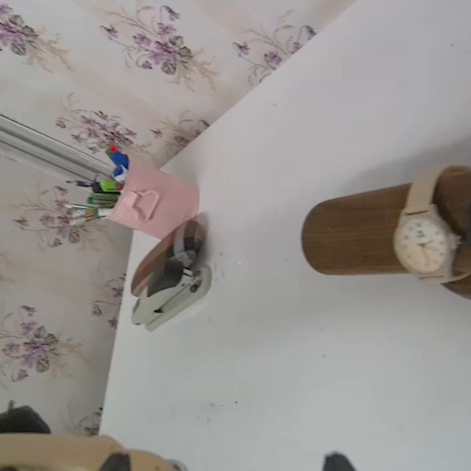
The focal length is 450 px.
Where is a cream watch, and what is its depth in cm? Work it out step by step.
Position in the image: (425, 242)
Edge pixels: (393, 238), (446, 224)
Apparent span = sqrt((446 - 393)^2 + (238 - 224)^2) = 55 px
Physical span: about 2.8 cm
Distance from the camera = focal length * physical span / apparent span = 450 * 2.8 / 55 = 22.9 cm
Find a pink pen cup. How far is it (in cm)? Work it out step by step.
Position in the image: (157, 203)
Edge pixels: (123, 187), (194, 216)
Apparent span = sqrt((194 - 123)^2 + (216 - 187)^2) = 77 px
Physical span: about 11.0 cm
Distance from the camera = focal length * physical span / apparent span = 450 * 11.0 / 77 = 64.3 cm
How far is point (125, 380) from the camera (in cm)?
67.0
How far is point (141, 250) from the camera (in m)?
0.778
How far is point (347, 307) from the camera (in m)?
0.384
